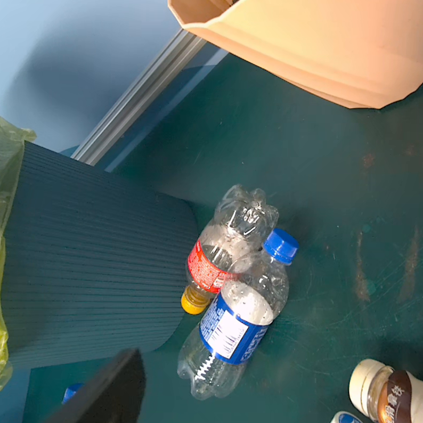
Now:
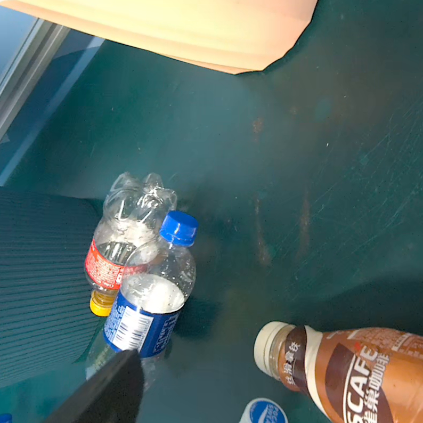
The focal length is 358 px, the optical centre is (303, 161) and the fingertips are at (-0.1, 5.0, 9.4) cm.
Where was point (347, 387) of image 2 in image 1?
out of view
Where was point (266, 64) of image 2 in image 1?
[385, 104]
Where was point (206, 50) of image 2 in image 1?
[338, 85]
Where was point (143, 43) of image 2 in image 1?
[284, 72]
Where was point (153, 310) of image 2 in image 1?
[248, 319]
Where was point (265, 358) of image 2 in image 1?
[362, 396]
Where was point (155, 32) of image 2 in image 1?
[303, 65]
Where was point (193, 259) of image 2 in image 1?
[287, 278]
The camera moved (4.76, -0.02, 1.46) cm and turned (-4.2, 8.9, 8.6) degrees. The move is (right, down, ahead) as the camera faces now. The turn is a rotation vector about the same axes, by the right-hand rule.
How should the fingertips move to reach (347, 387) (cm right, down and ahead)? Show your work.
In image 1: out of view, so can't triangulate
Estimated depth ≈ 18.7 cm
Right of the camera ≈ 2.3 cm
Down from the camera ≈ 11.1 cm
From the fingertips = (right, down, depth) - fingertips = (2.3, 11.1, 18.7) - (-0.1, 5.0, 9.4) = (2.4, 6.1, 9.3) cm
Between the fingers? no
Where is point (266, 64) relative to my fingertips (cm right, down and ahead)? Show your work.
In image 1: (385, 104)
Lens distortion: small
With the camera's turn undone = (385, 104) rotated by (4.2, -8.9, -8.6) degrees = (318, 71)
Parallax in x = 318 - 266 = 52 px
Pixels from centre = 318 - 303 = 15 px
Depth = (focal length · move right - pixels from centre · move ahead) / parallax = (358 · 4.76 - 15 · 1.46) / 52 = (1704.08 - 21.9) / 52 = 1682.18 / 52 = 32.3 cm
Right of the camera ≈ -3.3 cm
Down from the camera ≈ -8.1 cm
From the fingertips = (right, down, depth) - fingertips = (-3.3, -8.1, 32.3) - (-0.1, 5.0, 9.4) = (-3.2, -13.1, 22.9) cm
Between the fingers? no
